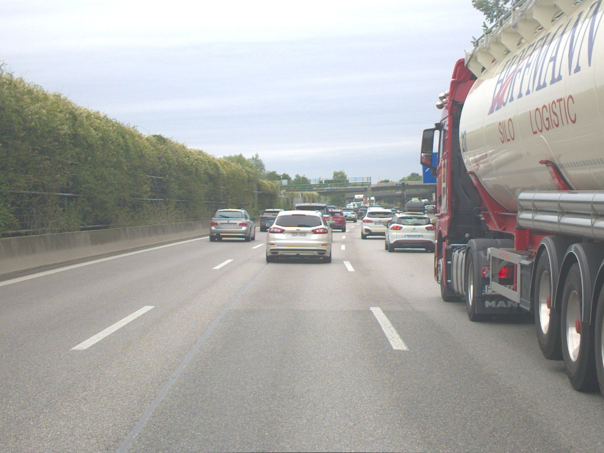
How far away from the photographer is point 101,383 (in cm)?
1120

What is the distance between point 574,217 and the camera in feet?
37.5

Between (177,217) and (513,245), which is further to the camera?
(177,217)

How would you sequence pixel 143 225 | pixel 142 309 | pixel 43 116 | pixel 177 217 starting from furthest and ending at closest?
pixel 177 217 > pixel 143 225 > pixel 43 116 > pixel 142 309

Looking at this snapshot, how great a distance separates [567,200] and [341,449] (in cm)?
422

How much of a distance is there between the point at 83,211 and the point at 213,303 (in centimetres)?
1851

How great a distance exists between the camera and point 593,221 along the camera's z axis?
10416 millimetres

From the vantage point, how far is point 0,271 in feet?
86.7

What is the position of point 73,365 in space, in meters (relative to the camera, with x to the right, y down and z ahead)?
(-2.14, 1.30, 12.11)

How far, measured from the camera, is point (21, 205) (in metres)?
30.5

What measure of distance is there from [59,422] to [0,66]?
21862 millimetres

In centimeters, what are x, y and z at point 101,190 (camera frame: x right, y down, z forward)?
(-645, -114, 4170)

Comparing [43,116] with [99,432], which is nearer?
[99,432]

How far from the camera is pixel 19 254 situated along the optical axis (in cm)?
2872

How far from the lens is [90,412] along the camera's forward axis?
9.65 m

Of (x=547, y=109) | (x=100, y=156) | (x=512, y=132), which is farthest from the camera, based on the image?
(x=100, y=156)

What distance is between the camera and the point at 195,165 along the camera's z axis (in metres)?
66.5

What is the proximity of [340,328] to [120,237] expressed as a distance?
2655 cm

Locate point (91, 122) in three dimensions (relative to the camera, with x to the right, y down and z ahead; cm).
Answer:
(-642, -316, 3950)

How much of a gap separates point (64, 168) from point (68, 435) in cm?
2703

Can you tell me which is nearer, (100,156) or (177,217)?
(100,156)

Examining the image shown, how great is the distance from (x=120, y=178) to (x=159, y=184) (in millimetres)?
9959

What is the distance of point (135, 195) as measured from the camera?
1903 inches
